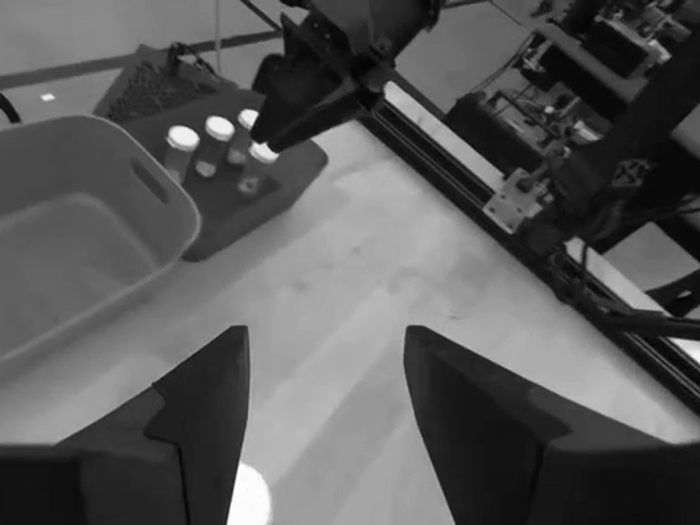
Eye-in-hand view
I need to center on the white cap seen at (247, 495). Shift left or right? left
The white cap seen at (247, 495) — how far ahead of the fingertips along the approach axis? 15.5 cm
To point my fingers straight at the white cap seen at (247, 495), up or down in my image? down
